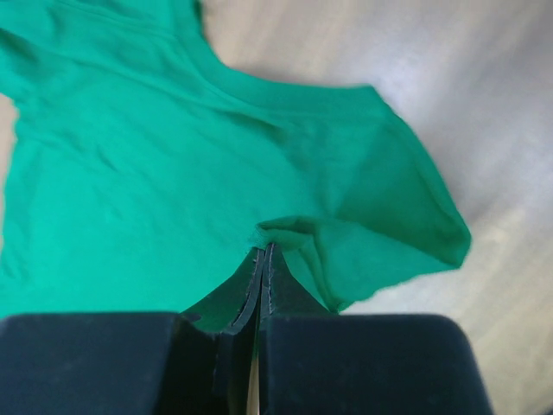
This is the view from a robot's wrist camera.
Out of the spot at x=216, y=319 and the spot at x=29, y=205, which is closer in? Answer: spot at x=216, y=319
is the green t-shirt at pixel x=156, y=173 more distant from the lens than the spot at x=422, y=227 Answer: Yes
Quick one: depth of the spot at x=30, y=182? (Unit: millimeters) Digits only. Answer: 410
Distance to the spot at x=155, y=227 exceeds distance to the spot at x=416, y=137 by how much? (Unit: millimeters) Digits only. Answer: 103
